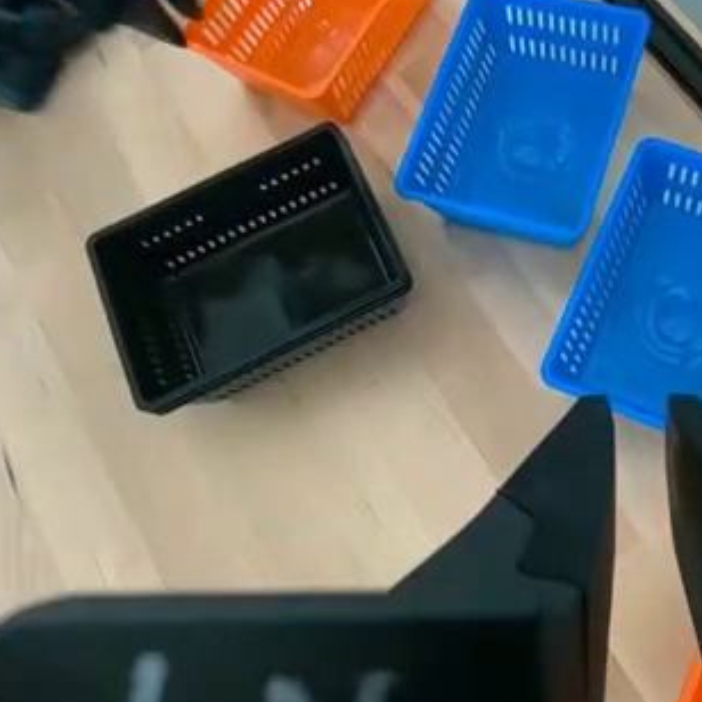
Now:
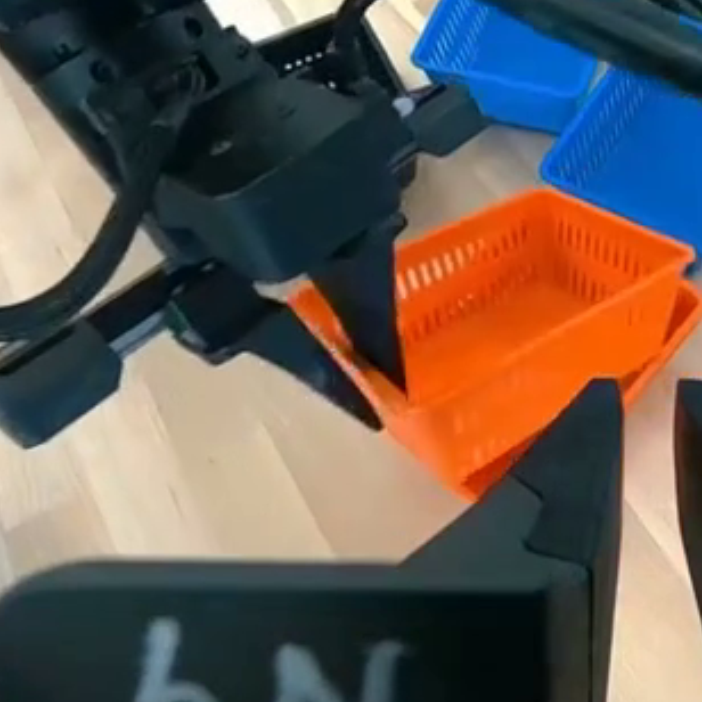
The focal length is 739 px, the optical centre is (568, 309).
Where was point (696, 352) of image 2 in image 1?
out of view
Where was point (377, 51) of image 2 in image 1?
[356, 170]
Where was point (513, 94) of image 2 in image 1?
[508, 221]
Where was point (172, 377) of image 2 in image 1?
[168, 533]
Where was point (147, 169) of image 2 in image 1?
moved
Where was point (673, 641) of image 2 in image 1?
out of view
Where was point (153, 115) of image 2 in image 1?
moved
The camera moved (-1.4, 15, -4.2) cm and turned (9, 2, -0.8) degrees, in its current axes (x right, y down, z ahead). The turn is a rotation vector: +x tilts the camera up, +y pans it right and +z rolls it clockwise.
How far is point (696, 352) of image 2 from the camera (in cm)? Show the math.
In image 1: out of view, so can't triangulate
Depth by eye ≈ 42.3 cm
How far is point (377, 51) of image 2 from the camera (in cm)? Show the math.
In image 1: (356, 170)
Lens distortion: small
With the camera's turn undone = (356, 170) rotated by (-9, -2, 0.8) degrees = (333, 284)
Parallax in y = 284 − 51 = 233 px
Pixels from centre = 284 − 309 = -25 px
Depth = (focal length × move down − pixels from centre × move ahead) / parallax = (739 × 15 − (-25) × (-4.2)) / 233 = (11085 − 105) / 233 = 10980 / 233 = 47.1 cm
